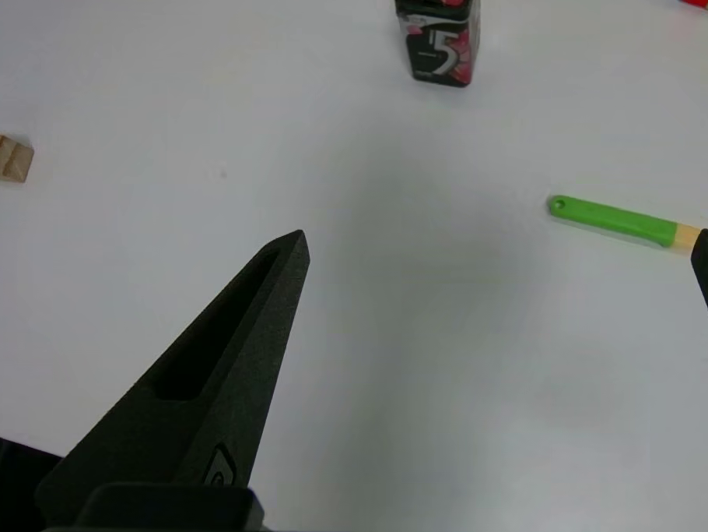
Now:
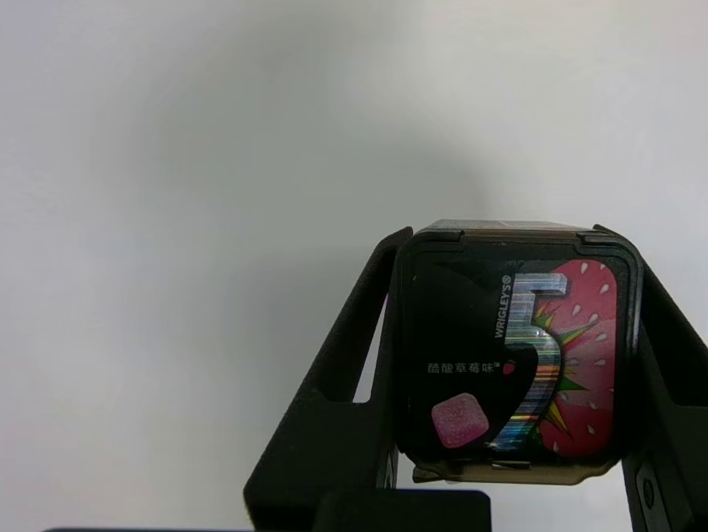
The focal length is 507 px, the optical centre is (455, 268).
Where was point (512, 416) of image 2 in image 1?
out of view
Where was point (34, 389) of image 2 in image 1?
[174, 12]
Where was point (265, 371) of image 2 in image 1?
[310, 36]
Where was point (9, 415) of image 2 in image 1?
[154, 23]
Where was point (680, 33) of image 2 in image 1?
out of view
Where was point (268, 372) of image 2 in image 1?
[312, 36]
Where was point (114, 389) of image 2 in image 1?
[219, 24]
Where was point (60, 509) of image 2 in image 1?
[159, 81]
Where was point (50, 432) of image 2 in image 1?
[172, 38]
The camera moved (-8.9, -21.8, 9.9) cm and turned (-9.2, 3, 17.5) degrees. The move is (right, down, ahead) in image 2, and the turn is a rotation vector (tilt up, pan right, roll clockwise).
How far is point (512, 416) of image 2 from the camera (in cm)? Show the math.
Match in image 1: out of view, so can't triangulate
Depth by eye ≈ 9.5 cm
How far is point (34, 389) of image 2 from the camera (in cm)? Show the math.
Match in image 1: (174, 12)
Lens distortion: small
Without the rotation = (174, 12) rotated by (9.2, -3, -17.5) degrees = (25, 7)
Disparity in y = 7 - 389 = -382 px
Pixels from centre = 7 - 268 = -261 px
Depth = (focal length × move down - pixels from centre × move ahead) / disparity = (507 × (-21.8) - (-261) × 9.9) / (-382) = (-11052.6 - (-2583.9)) / (-382) = -8468.7 / (-382) = 22.2 cm
